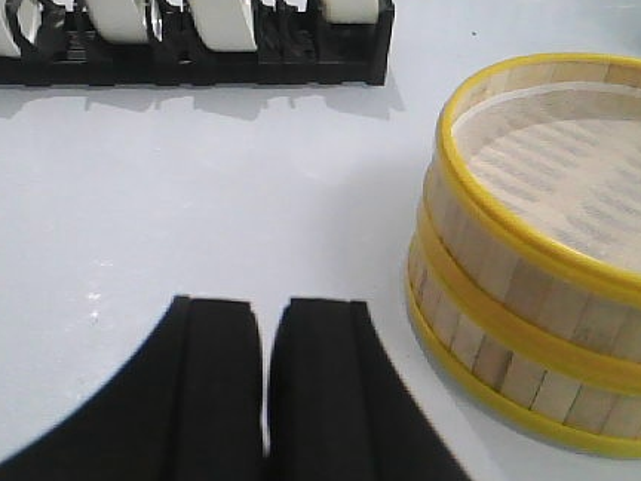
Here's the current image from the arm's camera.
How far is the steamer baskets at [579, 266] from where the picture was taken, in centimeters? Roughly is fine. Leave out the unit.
35
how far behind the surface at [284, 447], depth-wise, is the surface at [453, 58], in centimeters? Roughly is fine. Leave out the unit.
65
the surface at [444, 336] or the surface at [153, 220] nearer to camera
surface at [444, 336]
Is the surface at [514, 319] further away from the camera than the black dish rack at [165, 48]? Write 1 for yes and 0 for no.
0
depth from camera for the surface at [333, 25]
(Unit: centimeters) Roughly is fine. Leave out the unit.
68
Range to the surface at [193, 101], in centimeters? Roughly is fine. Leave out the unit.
65
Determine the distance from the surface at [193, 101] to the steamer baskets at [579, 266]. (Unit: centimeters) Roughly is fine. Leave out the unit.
41
